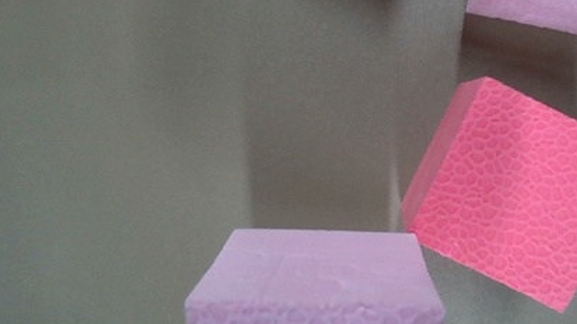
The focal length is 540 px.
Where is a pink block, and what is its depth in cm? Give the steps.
Position in the image: (520, 190)
Opposite edges: (480, 271), (557, 112)
Apparent size = sqrt((557 - 480)^2 + (271 - 112)^2) = 177 px
Real size: about 5.8 cm
Depth = focal length * real size / apparent size = 540 * 5.8 / 177 = 17.7 cm
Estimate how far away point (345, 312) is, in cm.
12.5
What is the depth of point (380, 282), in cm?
13.7
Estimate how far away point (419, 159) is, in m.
0.24
